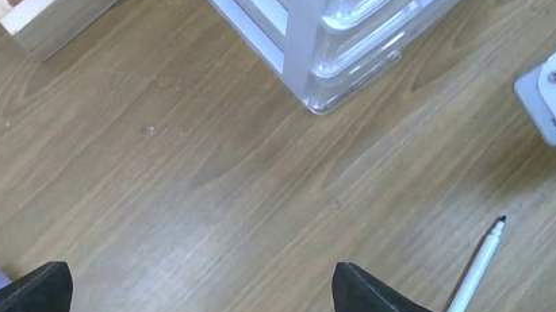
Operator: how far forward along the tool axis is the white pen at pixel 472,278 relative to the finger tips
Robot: Approximately 114 mm
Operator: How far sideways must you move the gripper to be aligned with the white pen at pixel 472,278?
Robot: Right 179 mm
